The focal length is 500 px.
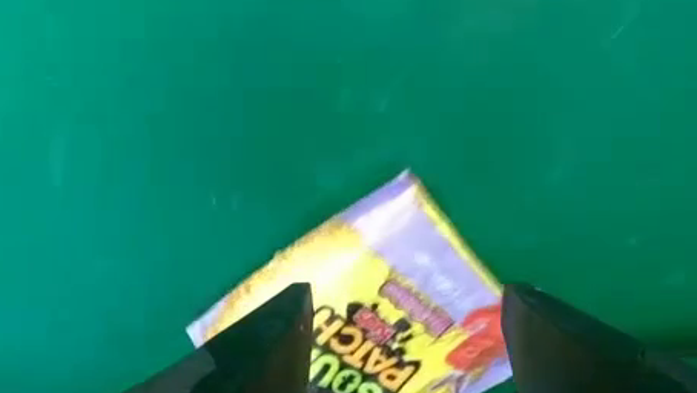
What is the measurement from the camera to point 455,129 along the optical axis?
5.12 inches

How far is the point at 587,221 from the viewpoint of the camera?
0.14 metres

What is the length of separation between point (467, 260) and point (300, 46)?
0.07 m

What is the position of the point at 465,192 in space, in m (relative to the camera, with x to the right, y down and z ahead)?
(0.033, -0.001, 0.137)

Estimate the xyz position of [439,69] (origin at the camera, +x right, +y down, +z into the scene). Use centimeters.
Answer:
(2.3, -3.1, 12.4)

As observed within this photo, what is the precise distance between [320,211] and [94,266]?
0.06m

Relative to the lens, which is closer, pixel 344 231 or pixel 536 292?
pixel 536 292

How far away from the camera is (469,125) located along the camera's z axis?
130 mm

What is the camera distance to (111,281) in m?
0.14

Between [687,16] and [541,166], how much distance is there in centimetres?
5.0

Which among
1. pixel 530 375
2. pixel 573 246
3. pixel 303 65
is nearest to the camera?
pixel 530 375

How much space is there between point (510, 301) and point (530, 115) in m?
0.05

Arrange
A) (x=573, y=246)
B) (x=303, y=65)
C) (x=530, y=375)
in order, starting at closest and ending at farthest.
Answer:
(x=530, y=375) → (x=303, y=65) → (x=573, y=246)

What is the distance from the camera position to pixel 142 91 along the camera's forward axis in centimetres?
12.2

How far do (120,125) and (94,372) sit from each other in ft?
0.26

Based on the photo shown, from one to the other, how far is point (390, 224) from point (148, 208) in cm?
6.4

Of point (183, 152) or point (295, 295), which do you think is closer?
point (295, 295)

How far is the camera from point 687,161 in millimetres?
136

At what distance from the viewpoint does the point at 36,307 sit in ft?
0.47

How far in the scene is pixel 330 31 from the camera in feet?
0.39

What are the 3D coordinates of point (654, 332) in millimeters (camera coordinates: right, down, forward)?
(102, 45, 158)

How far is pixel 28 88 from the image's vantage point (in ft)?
0.40
